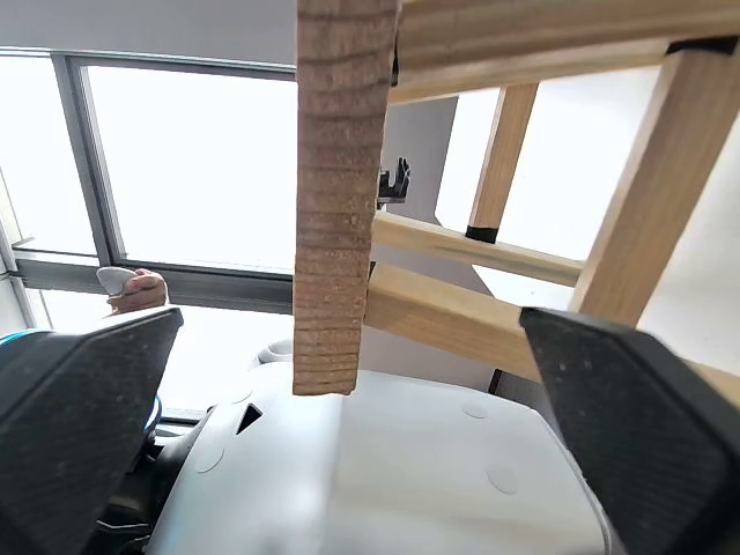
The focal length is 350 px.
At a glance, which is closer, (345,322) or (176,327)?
(176,327)

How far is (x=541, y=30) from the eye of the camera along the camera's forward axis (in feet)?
0.337

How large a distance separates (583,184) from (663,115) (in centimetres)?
29.7

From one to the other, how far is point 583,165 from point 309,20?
1.188ft

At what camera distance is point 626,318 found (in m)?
0.116

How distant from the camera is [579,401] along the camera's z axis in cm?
7.3

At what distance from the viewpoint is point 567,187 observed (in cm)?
37.4

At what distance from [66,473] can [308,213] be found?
81 millimetres

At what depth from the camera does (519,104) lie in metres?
0.282

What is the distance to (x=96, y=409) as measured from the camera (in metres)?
0.065

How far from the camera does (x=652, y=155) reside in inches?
3.79

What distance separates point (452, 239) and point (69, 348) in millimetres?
284

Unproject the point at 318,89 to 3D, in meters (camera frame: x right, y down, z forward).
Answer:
(-0.011, -0.050, 0.084)

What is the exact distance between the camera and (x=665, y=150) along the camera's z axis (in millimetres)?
95

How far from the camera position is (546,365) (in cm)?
8.5

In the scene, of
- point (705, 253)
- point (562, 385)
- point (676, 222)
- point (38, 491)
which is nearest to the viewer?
point (38, 491)

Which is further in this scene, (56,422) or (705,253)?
(705,253)

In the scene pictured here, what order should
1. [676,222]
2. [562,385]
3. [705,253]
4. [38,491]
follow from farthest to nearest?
[705,253] > [676,222] > [562,385] > [38,491]

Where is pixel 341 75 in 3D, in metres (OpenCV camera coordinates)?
(-0.006, -0.053, 0.084)

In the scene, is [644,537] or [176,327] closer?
[644,537]

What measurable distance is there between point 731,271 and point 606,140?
177mm

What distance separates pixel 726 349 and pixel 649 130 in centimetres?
17.9

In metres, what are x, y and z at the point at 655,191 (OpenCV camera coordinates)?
(0.082, -0.030, 0.099)
